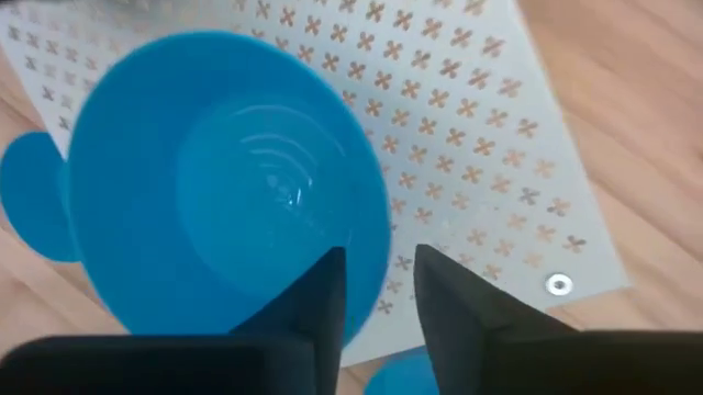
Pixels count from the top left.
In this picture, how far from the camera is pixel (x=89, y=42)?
16.5 centimetres
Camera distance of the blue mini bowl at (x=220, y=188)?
15.1 centimetres
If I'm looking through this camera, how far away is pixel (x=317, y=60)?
14.3 centimetres
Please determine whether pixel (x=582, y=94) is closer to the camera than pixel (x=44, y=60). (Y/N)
N
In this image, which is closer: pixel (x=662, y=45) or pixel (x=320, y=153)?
pixel (x=320, y=153)
